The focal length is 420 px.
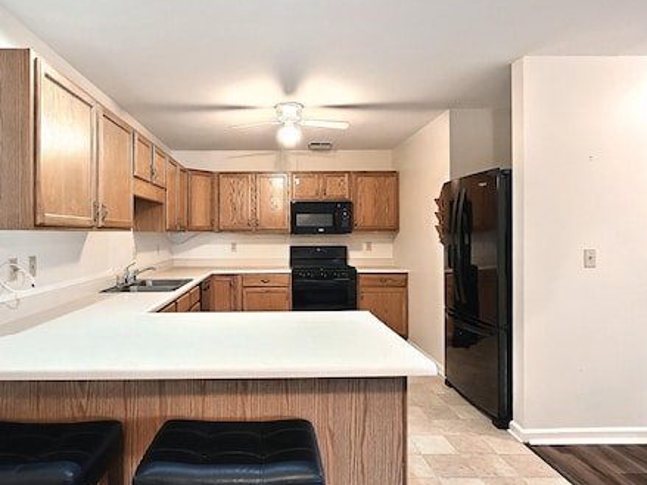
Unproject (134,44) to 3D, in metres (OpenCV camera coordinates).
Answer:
(-1.05, -1.09, 2.26)

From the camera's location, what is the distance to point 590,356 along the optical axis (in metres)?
2.77

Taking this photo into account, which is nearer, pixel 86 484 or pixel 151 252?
pixel 86 484

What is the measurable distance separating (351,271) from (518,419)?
2.28 metres

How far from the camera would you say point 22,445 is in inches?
43.9

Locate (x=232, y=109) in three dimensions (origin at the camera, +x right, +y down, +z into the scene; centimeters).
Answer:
(-78, -111, 351)

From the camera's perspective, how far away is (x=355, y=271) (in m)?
4.75

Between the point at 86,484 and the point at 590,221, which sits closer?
the point at 86,484

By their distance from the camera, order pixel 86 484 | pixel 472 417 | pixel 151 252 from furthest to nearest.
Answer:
1. pixel 151 252
2. pixel 472 417
3. pixel 86 484

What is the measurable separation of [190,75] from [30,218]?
1.61 meters

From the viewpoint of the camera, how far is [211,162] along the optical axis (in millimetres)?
5242

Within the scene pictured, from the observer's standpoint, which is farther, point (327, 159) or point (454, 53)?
point (327, 159)

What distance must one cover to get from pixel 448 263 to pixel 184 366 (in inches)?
106

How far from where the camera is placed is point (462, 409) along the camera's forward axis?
3206mm

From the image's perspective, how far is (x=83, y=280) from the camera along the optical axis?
2.66 meters

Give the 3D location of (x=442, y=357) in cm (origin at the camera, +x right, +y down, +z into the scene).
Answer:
(105, 104, 391)

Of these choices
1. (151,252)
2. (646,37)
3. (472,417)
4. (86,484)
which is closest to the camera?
(86,484)

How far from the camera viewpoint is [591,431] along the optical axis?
275 centimetres

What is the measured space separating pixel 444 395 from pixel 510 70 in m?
2.42

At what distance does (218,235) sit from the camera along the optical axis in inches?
209

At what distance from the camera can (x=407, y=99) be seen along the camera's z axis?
11.2 feet

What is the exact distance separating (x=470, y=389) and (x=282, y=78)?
2.59m

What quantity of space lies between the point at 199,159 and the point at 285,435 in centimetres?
453
